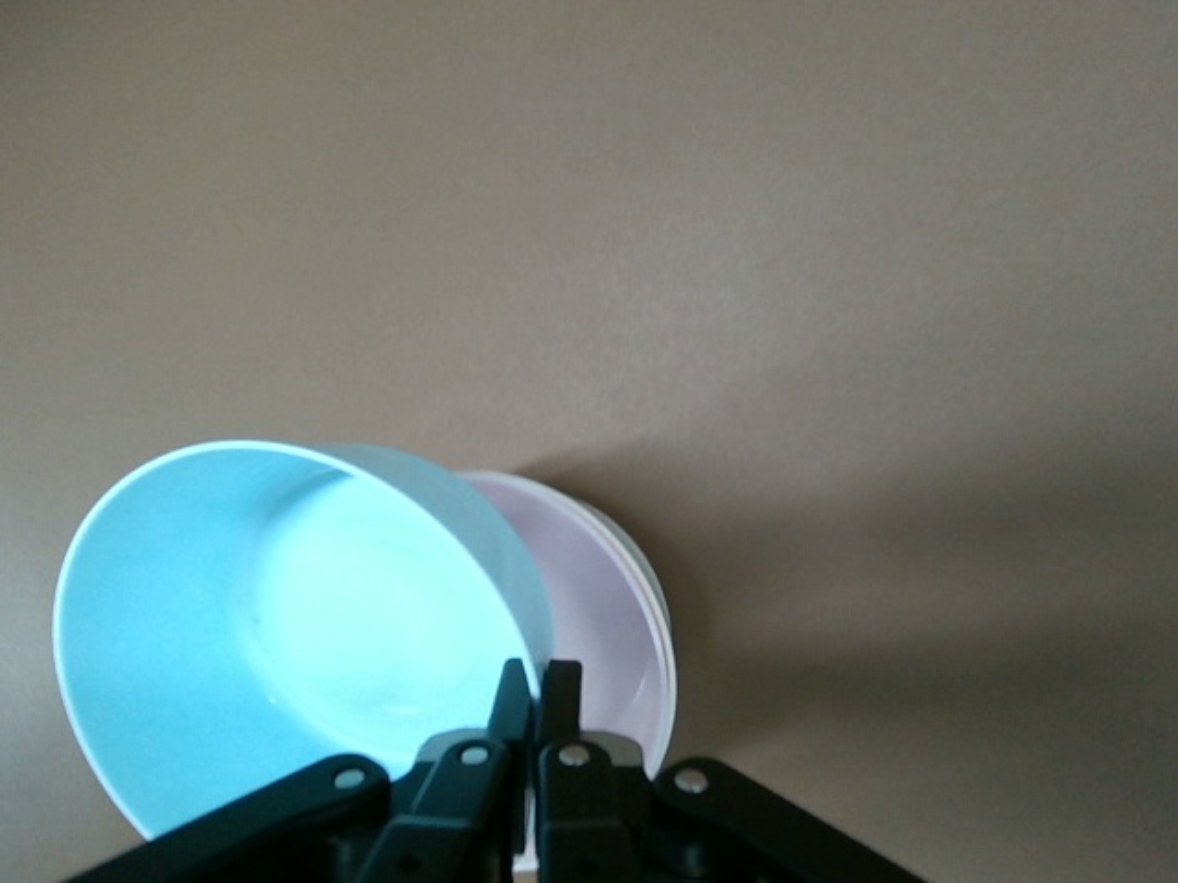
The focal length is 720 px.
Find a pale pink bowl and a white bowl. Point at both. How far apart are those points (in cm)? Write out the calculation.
Pale pink bowl: at (593, 607), depth ≈ 24.3 cm
White bowl: at (659, 619), depth ≈ 22.7 cm
Offset across the image ≈ 2.1 cm
Depth offset = 24.3 − 22.7 = 1.6 cm
Straight-line distance = √(offset across the image² + depth offset²) = √(2.1² + 1.6²) = 2.6 cm
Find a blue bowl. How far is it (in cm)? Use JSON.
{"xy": [275, 607], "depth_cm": 19.3}
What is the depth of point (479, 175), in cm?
25.7
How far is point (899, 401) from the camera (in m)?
0.217
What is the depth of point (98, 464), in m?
0.324
